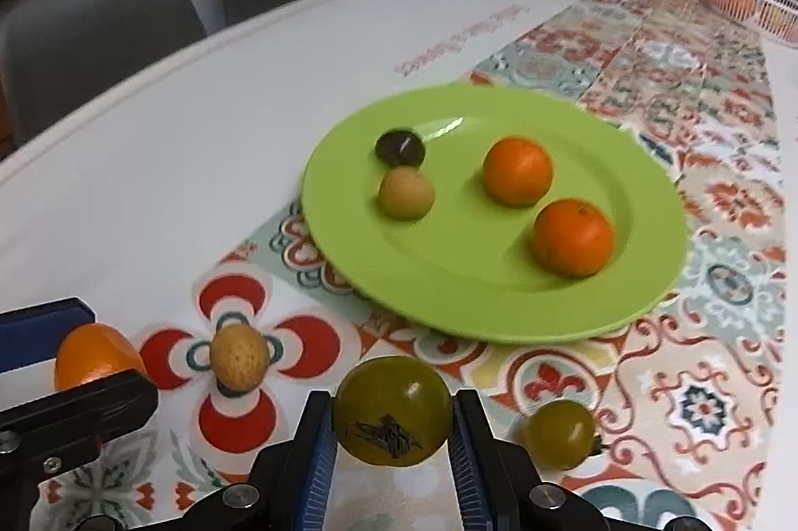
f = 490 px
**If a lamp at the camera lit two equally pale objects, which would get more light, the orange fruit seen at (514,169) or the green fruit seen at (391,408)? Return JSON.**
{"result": "the green fruit"}

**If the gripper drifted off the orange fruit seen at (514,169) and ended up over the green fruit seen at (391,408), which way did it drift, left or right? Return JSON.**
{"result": "left"}

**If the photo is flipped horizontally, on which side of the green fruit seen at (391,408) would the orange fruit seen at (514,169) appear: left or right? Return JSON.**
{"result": "left"}

